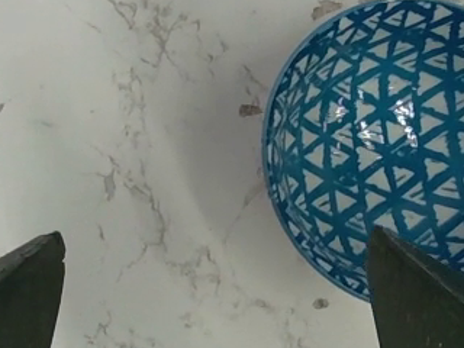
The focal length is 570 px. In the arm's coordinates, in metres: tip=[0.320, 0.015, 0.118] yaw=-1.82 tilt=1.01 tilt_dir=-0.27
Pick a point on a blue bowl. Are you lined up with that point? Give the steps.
Blue bowl: at (412, 122)
Spot straight below the gripper: (208, 246)
Gap right in the picture ≈ 0.092 m
Gap up in the picture ≈ 0.054 m
Picture right, in the arm's axes = (cos(yaw), sin(yaw)) = (cos(-1.82), sin(-1.82)) = (-0.247, -0.969)
Picture up, in the arm's axes = (-sin(yaw), cos(yaw)) = (0.969, -0.247)
Move = gap right × picture right + gap up × picture up = 0.092 × (-0.247, -0.969) + 0.054 × (0.969, -0.247) = (0.030, -0.102) m
Target = tip + move = (0.320, 0.015) + (0.030, -0.102) = (0.350, -0.087) m
Distance to move = √(0.030² + (-0.102)²) = 0.106 m
Lined up (within 0.02 m)? 0.106 ≥ 0.02, so no
